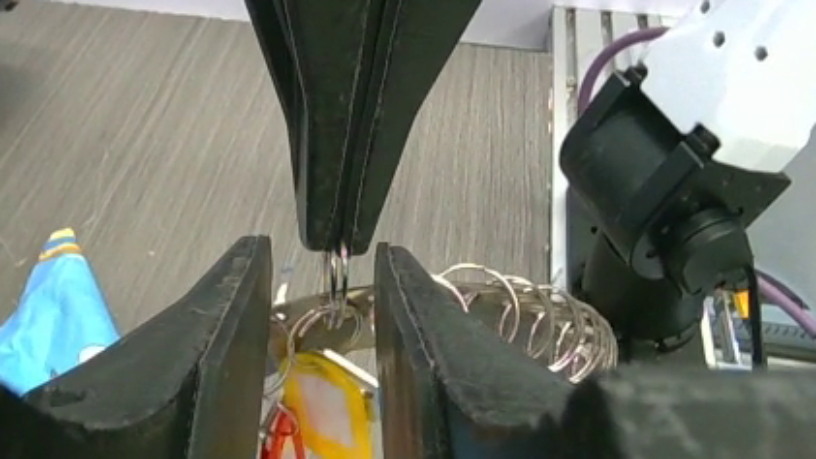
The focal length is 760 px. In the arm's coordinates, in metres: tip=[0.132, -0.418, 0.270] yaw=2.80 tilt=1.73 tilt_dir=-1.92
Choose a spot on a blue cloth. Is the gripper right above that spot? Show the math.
Blue cloth: pixel (61, 324)
Going straight down, the gripper lands at: (318, 254)
Offset right in the image ≈ -0.158 m
Offset up in the image ≈ 0.156 m, after correcting for the viewing angle (in raw pixels, the point is below the landing spot)
Image right, in the arm's axes = (cos(yaw), sin(yaw)) = (cos(2.80), sin(2.80)) = (-0.942, 0.335)
Image up, in the arm's axes = (-sin(yaw), cos(yaw)) = (-0.335, -0.942)
Move = offset right · image right + offset up · image up = -0.158 · (-0.942, 0.335) + 0.156 · (-0.335, -0.942) = (0.097, -0.200) m
New position = tip + move = (0.132, -0.418) + (0.097, -0.200) = (0.229, -0.618) m
Distance to move = √(0.097² + (-0.200)²) = 0.222 m
Lined up (within 0.02 m)? 0.222 ≥ 0.02, so no
